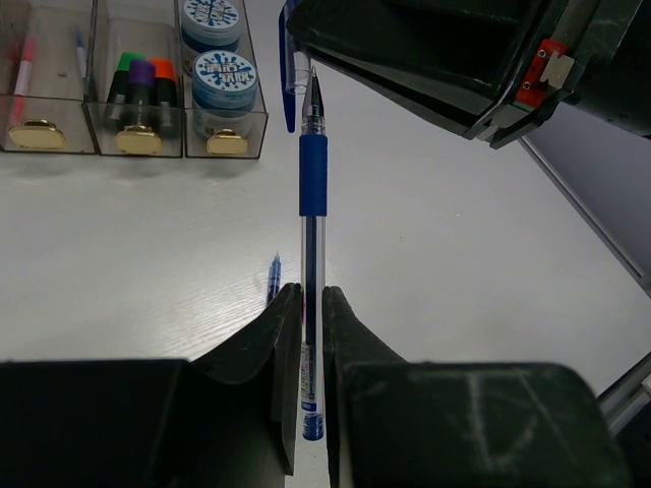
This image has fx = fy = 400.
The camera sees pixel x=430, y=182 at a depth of 19.7in.
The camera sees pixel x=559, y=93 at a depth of 4.9in.
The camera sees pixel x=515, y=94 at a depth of 5.0in.
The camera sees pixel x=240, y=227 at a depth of 15.4in.
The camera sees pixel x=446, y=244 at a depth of 17.9in.
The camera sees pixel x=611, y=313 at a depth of 18.6in.
